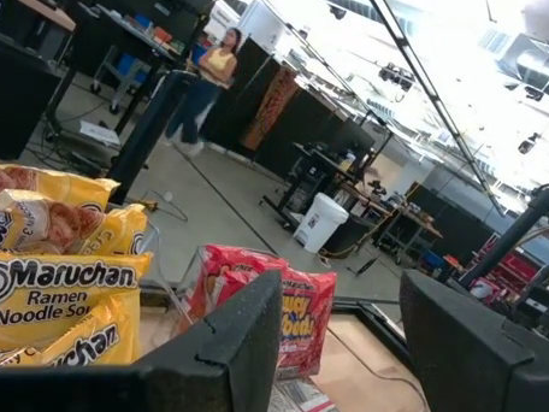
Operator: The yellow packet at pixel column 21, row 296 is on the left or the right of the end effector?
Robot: Left
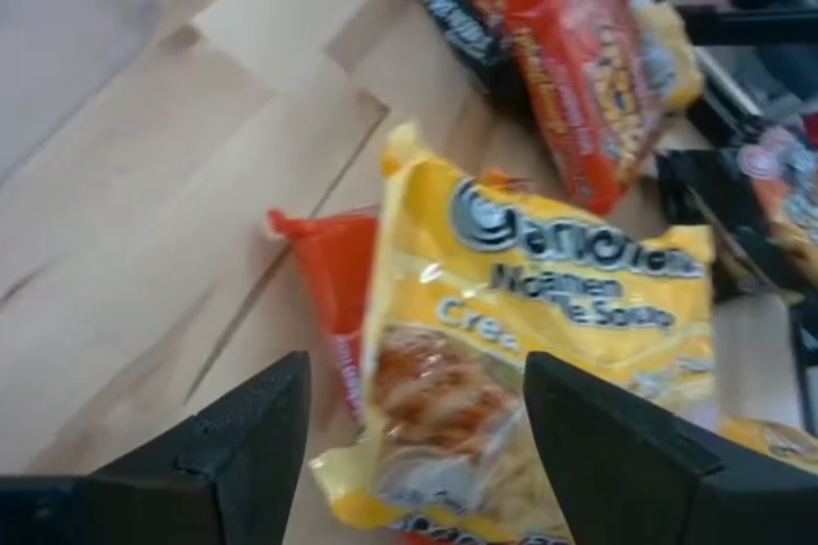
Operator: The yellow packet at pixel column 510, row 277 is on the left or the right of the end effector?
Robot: Right
